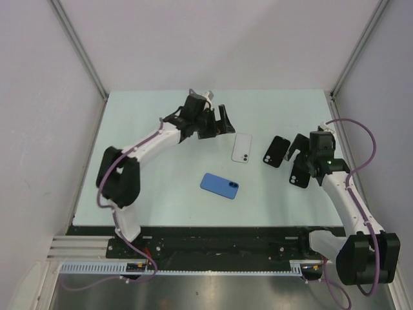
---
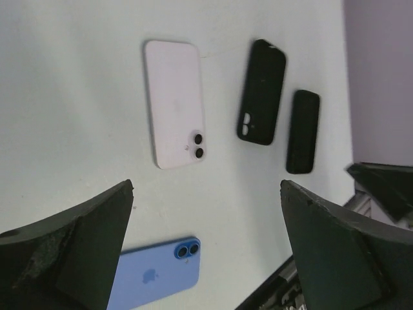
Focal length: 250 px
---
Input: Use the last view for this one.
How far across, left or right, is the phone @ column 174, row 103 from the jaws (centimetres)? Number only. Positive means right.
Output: -3.9
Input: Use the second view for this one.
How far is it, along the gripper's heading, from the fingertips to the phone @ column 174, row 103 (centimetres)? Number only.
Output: 16.1
